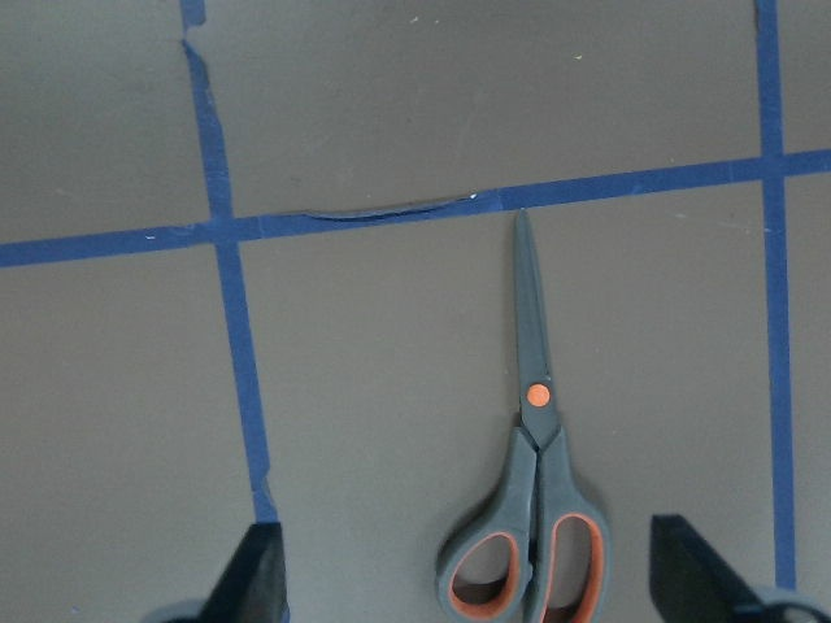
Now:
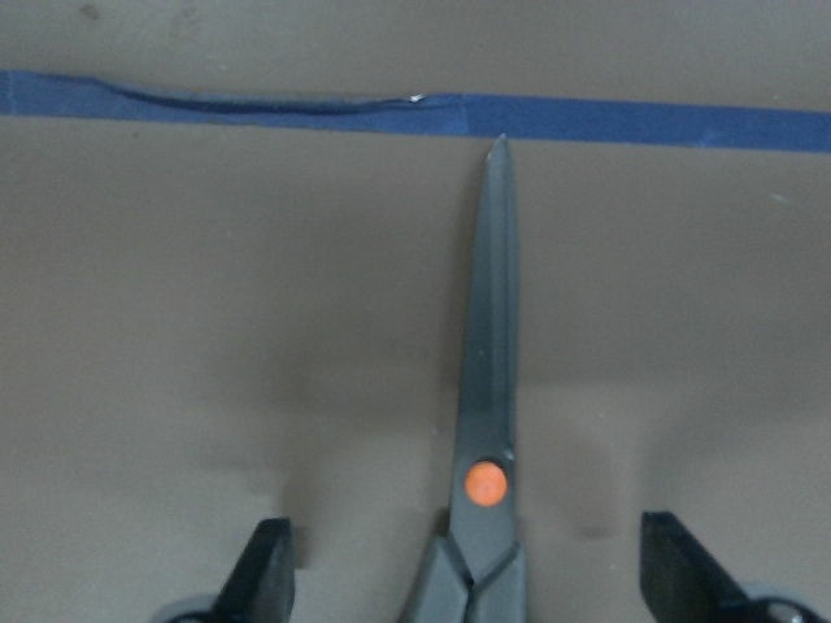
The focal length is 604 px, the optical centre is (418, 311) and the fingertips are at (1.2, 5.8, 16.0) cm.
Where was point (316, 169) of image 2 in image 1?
[424, 242]
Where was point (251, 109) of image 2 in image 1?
[387, 216]
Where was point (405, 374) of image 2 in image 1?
[485, 343]
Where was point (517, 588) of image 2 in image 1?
[563, 449]
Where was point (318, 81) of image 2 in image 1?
[420, 195]
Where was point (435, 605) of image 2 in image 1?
[520, 462]
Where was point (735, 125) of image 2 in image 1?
[651, 179]
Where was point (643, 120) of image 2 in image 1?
[598, 185]
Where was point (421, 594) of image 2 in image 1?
[512, 458]
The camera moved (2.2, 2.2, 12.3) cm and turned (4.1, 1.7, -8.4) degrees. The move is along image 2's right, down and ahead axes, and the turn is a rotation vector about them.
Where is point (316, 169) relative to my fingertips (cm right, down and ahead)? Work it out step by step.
In image 1: (424, 242)
Lens distortion: small
With the camera's turn undone = (424, 242) rotated by (-4.1, -1.7, 8.4) degrees = (413, 286)
Parallax in y = 286 − 169 = 117 px
Pixels from centre = 286 − 311 = -25 px
Depth = (focal length × move down − pixels from centre × move ahead) / parallax = (604 × 2.2 − (-25) × 12.3) / 117 = (1328.8 − (-307.5)) / 117 = 1636.3 / 117 = 14.0 cm
Right of the camera = (x − centre x) × depth / focal length = (316 − 418) × 14.0 / 604 = -2.4 cm
Down from the camera = (y − centre y) × depth / focal length = (169 − 311) × 14.0 / 604 = -3.3 cm
From the fingertips = (right, down, depth) − fingertips = (-2.4, -3.3, 14.0) − (1.2, 5.8, 16.0) = (-3.6, -9.1, -2.0) cm
Between the fingers? no
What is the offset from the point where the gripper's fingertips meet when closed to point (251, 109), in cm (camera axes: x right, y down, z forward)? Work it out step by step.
In image 1: (387, 216)
Lens distortion: small
With the camera's turn undone = (387, 216) rotated by (-4.1, -1.7, 8.4) degrees = (380, 255)
Parallax in y = 255 − 109 = 146 px
Pixels from centre = 255 − 311 = -56 px
Depth = (focal length × move down − pixels from centre × move ahead) / parallax = (604 × 2.2 − (-56) × 12.3) / 146 = (1328.8 − (-688.8)) / 146 = 2017.6 / 146 = 13.8 cm
Right of the camera = (x − centre x) × depth / focal length = (251 − 418) × 13.8 / 604 = -3.8 cm
Down from the camera = (y − centre y) × depth / focal length = (109 − 311) × 13.8 / 604 = -4.6 cm
From the fingertips = (right, down, depth) − fingertips = (-3.8, -4.6, 13.8) − (1.2, 5.8, 16.0) = (-5.0, -10.4, -2.2) cm
Between the fingers? no
